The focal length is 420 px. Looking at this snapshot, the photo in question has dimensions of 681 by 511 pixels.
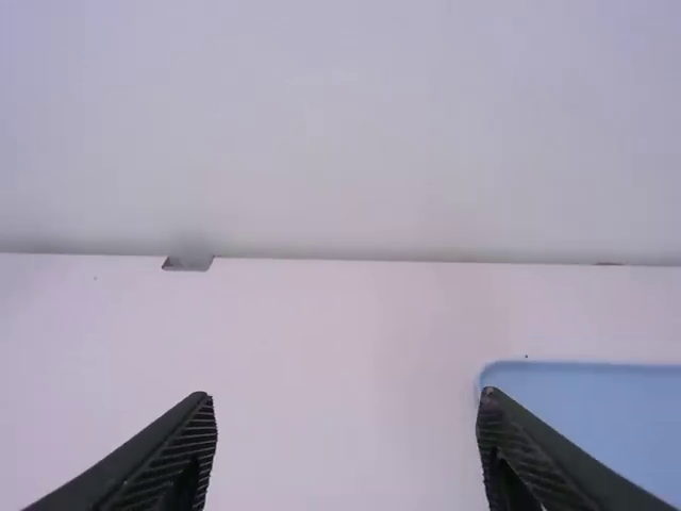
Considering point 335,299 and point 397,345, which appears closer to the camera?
point 397,345

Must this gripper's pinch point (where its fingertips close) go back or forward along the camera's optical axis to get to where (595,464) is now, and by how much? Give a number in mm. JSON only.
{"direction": "back", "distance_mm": 34}

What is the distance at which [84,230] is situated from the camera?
1.944 ft

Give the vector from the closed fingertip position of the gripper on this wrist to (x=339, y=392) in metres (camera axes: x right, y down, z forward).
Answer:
(-0.002, 0.091, 0.305)

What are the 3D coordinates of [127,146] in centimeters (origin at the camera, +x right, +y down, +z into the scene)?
(-26.7, -14.2, 51.5)

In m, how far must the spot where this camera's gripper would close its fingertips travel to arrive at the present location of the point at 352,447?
0.287

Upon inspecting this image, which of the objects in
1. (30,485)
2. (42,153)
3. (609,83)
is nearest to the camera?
(30,485)

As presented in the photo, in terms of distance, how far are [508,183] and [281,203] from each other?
289 millimetres

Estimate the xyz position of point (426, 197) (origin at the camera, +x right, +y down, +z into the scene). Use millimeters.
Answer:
(108, -81, 536)

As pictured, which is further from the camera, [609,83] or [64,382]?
[609,83]

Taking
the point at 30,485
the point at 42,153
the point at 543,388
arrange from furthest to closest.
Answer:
the point at 42,153 → the point at 543,388 → the point at 30,485

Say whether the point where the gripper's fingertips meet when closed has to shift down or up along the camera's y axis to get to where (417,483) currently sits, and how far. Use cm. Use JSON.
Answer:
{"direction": "down", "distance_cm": 14.2}

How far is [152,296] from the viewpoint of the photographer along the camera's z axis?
0.513 m

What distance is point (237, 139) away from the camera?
504mm

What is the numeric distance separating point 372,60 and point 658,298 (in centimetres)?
44.2

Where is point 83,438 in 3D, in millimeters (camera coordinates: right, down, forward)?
(-226, 155, 361)

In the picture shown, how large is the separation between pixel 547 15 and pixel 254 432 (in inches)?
19.24

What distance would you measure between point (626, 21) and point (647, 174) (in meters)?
0.182

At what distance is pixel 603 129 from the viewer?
0.473 meters

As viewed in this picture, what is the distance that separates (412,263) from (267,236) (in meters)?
0.202

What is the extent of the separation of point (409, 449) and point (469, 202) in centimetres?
31.8

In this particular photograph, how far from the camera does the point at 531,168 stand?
1.661 feet

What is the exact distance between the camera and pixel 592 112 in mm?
463

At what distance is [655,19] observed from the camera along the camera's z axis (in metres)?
0.411

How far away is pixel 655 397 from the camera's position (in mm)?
386

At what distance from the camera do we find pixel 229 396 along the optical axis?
1.298ft

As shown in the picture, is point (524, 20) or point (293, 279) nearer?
point (524, 20)
